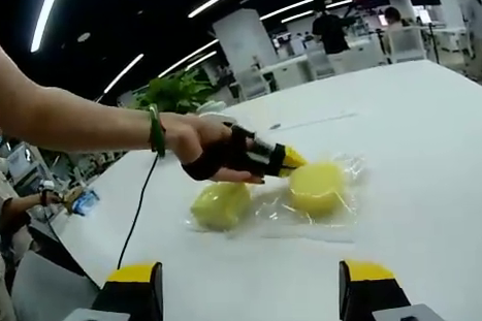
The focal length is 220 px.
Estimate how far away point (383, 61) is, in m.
2.461
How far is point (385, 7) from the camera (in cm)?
207.1
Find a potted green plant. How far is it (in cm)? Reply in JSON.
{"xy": [179, 92], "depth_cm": 81.0}
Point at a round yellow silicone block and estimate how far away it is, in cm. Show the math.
Location: (316, 183)
Endpoints: (290, 189), (344, 189)
Size in the image = 344 - 290 = 54 px
Real size: about 7.3 cm
Depth = focal length * real size / size in the image = 220 * 7.3 / 54 = 29.7 cm
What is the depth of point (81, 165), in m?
4.183
